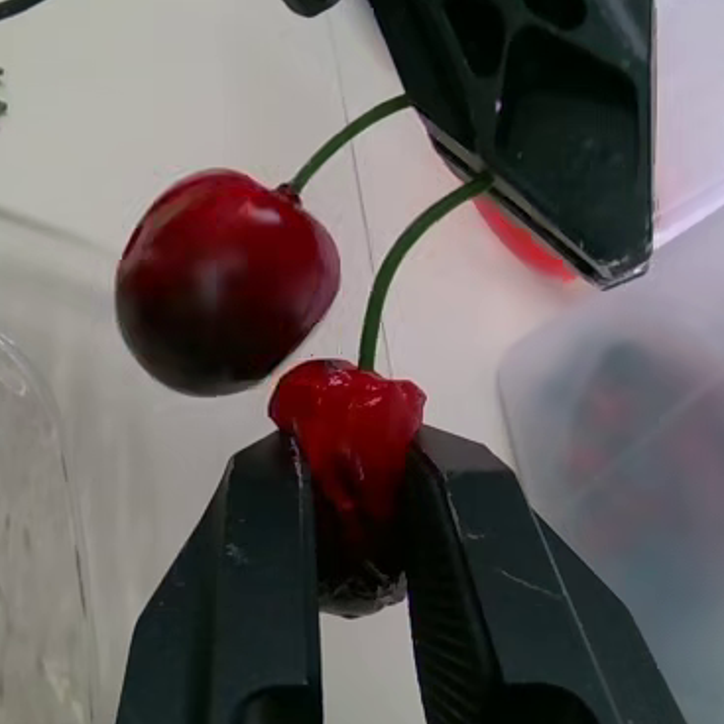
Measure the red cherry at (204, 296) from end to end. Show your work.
True size: about 3.4 cm
Edges: (139, 362), (299, 202)
Apparent size = sqrt((299 - 139)^2 + (362 - 202)^2) = 226 px
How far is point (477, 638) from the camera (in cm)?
6.0
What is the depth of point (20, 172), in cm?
32.4
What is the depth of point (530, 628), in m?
0.060
